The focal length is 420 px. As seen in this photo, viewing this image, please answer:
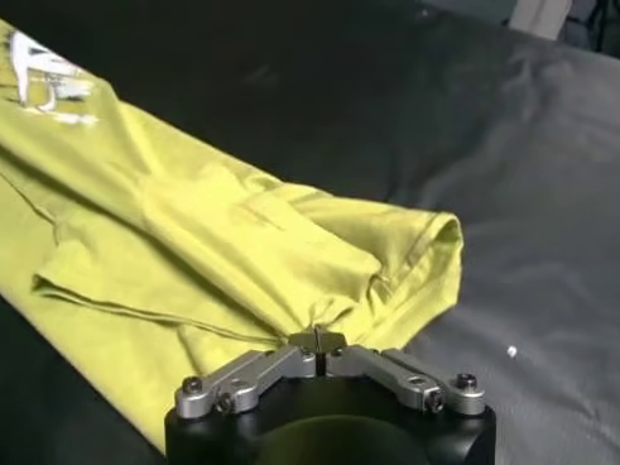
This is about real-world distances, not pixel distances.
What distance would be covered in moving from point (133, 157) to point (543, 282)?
0.317 m

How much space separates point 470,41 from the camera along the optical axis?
467 mm

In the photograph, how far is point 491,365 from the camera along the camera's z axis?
0.246m

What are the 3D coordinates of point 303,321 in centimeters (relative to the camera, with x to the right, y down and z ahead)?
(-0.4, 5.6, 26.3)

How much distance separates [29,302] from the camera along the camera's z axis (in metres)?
0.260

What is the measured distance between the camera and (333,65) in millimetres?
436

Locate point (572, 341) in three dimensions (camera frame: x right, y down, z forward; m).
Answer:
(0.160, 0.067, 0.257)

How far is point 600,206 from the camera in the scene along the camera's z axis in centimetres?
32.3

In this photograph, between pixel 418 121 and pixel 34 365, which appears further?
pixel 418 121

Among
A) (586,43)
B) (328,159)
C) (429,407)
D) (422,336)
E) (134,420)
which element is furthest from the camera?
(586,43)

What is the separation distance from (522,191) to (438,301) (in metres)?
0.134

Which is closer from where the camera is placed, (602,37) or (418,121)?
(418,121)

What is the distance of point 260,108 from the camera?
15.45 inches

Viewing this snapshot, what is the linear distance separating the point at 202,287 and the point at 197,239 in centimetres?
3.2

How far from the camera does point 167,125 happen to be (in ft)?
1.181

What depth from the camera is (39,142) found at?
0.327m

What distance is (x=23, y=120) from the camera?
1.123 feet

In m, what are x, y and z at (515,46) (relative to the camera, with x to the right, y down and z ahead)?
(0.223, -0.202, 0.460)

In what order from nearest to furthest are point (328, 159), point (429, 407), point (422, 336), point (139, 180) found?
point (429, 407)
point (422, 336)
point (139, 180)
point (328, 159)

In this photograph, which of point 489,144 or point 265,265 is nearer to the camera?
point 265,265

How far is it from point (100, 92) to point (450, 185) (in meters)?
0.317

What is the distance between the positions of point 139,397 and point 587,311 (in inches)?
10.99

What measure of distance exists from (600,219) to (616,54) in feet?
6.739
